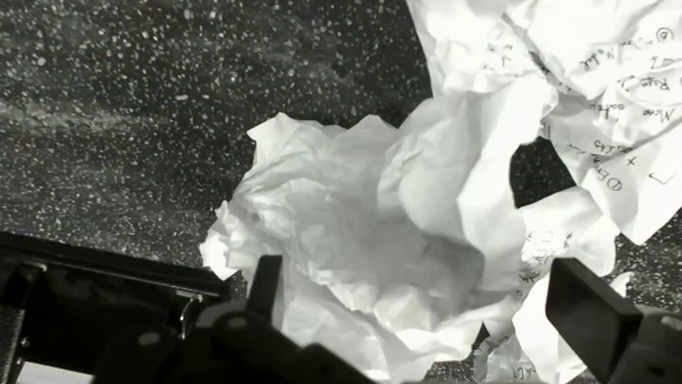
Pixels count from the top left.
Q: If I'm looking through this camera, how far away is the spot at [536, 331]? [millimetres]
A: 231 mm
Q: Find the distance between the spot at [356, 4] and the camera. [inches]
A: 8.5 in
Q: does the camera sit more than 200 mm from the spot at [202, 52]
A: yes
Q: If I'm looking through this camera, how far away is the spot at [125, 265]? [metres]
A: 0.328 m
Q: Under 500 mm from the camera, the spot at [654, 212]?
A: yes
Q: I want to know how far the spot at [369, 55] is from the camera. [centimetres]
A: 22.8 cm
